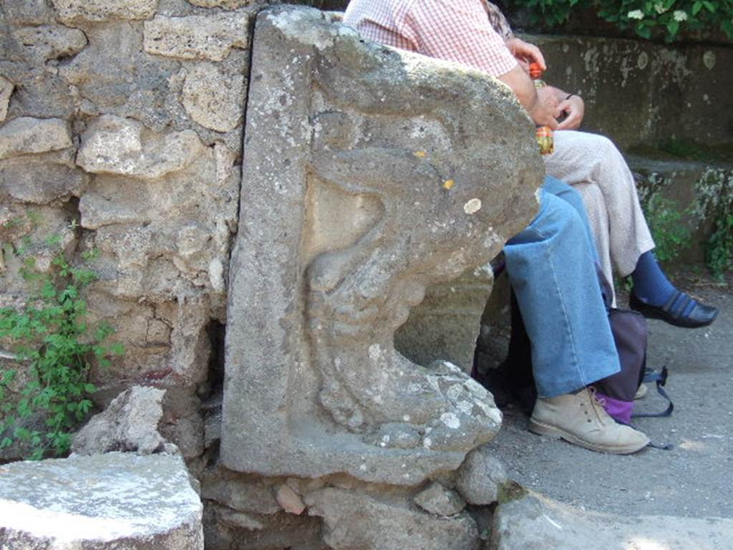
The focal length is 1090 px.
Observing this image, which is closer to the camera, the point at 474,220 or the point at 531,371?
the point at 474,220

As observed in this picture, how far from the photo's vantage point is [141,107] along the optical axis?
2.59 meters

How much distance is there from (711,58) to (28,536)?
4.71 meters

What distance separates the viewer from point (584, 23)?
5406mm

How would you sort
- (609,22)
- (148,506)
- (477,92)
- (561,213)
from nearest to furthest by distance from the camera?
(148,506) < (477,92) < (561,213) < (609,22)

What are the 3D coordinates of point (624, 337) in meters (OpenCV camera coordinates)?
(0.78, 0.19, 3.31)

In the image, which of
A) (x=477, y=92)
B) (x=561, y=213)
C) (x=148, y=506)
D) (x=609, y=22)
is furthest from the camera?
(x=609, y=22)

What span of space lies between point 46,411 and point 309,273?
78 cm

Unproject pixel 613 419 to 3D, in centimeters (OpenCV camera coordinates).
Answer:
(74, 44, 330)

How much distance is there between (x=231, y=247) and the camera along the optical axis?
266 cm

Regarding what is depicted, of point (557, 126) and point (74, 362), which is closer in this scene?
point (74, 362)

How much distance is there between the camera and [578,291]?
310cm

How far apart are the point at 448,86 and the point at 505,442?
118 centimetres

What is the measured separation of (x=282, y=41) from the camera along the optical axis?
8.29 ft

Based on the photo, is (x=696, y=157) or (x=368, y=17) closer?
(x=368, y=17)

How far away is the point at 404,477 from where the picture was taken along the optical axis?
8.90 feet

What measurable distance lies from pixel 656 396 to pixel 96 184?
210 centimetres

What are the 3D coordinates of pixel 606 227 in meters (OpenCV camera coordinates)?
(0.81, -0.16, 3.70)

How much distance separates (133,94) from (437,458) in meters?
1.16

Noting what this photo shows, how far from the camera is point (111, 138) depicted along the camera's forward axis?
2604 mm

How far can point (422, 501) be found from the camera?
9.13 feet

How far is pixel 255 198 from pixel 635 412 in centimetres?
167

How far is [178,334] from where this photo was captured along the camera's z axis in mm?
2781
